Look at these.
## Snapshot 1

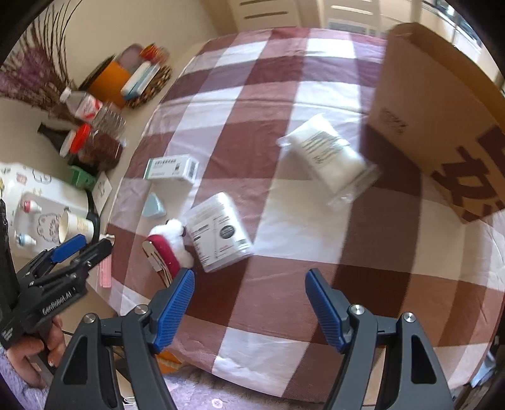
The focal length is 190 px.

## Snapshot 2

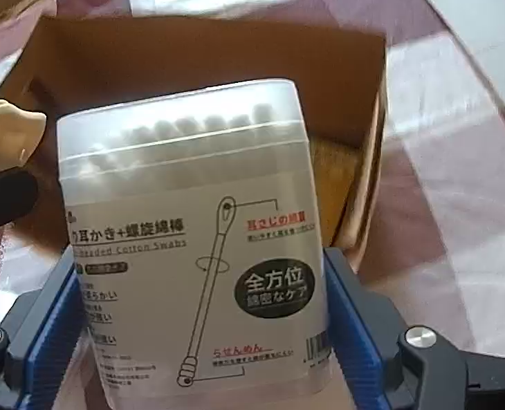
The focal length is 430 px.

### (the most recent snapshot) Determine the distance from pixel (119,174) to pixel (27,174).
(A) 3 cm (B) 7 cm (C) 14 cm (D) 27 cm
(B) 7 cm

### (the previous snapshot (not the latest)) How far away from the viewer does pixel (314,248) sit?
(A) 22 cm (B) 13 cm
(A) 22 cm

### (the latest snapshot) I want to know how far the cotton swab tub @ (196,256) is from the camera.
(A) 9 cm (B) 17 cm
(A) 9 cm

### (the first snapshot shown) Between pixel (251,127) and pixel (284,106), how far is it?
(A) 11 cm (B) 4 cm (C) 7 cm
(C) 7 cm

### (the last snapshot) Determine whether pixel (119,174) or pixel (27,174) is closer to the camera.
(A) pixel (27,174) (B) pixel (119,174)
(B) pixel (119,174)

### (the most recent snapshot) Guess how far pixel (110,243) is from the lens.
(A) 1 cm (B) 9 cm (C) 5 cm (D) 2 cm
(B) 9 cm

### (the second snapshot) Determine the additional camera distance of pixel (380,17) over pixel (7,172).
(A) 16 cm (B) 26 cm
(B) 26 cm

